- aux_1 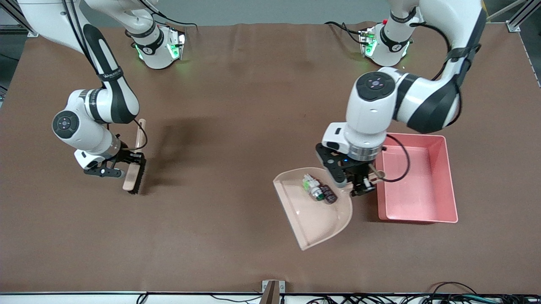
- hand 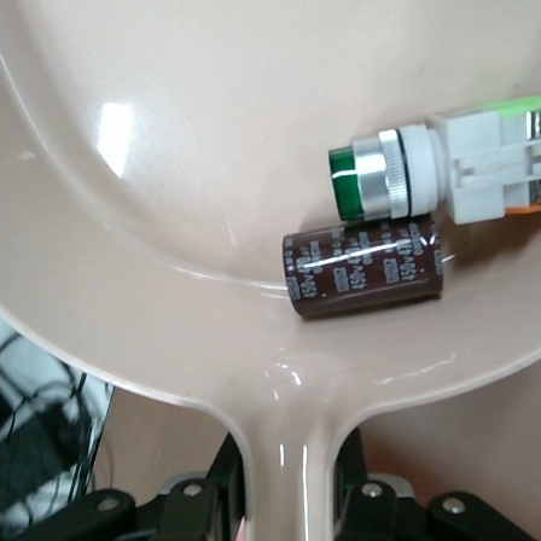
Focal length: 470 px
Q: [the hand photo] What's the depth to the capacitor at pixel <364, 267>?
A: 165 mm
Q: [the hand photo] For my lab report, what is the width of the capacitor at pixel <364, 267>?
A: 30 mm
